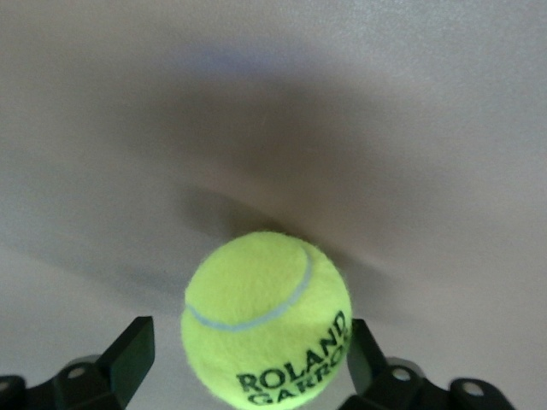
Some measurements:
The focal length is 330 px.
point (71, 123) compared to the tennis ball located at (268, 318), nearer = the tennis ball located at (268, 318)
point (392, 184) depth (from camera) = 5 in
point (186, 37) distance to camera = 5 in
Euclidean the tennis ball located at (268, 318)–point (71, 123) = 5 in
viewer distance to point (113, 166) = 6 in
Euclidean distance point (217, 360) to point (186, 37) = 5 in
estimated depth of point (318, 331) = 5 in
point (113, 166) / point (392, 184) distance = 5 in
